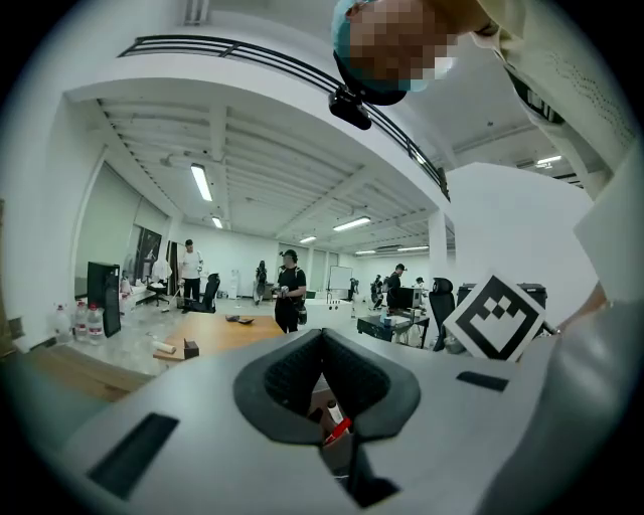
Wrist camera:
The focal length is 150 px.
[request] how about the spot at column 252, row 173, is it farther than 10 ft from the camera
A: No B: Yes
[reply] A
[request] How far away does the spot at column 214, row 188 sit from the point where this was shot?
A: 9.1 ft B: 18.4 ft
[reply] A
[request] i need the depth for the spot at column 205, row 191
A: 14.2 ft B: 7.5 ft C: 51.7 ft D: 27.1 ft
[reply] B
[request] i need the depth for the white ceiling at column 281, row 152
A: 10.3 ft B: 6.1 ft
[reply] B
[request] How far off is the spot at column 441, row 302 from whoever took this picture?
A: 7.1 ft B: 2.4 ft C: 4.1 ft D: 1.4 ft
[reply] C
